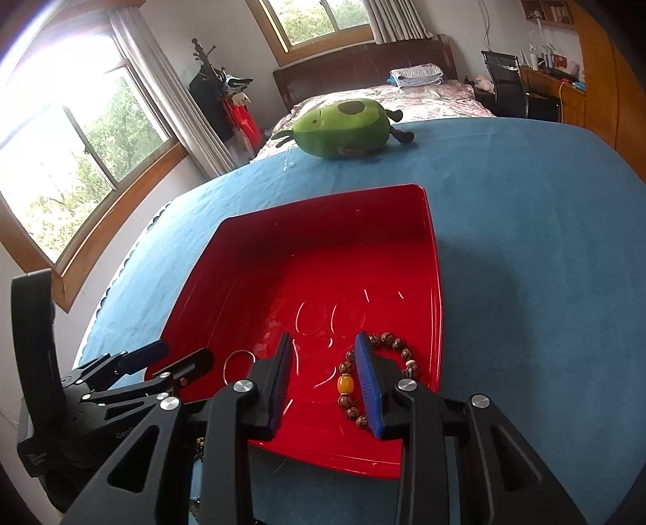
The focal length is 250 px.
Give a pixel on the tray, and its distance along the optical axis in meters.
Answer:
[323, 210], 0.261 meters

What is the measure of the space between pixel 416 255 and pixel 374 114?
28.3cm

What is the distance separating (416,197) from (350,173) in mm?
198

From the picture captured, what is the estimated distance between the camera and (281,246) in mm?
318

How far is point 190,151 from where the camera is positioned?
1.56 metres

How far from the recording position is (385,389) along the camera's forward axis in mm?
78

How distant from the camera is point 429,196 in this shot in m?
0.29

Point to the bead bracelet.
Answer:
(345, 384)

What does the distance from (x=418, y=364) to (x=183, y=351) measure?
23.6 cm

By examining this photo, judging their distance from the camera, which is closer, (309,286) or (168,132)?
(309,286)

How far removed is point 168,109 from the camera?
4.108 ft

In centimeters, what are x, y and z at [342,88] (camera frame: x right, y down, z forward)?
(19.0, -185.2, 193.7)

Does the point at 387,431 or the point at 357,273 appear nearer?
the point at 387,431

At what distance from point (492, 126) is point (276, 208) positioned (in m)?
0.47

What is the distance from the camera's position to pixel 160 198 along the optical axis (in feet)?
4.60

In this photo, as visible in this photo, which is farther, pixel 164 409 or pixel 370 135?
pixel 370 135

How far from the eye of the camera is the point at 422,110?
128.6 centimetres

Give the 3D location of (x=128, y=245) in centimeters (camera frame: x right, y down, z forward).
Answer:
(-119.7, -18.8, 117.3)

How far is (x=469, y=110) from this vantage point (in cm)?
114.7
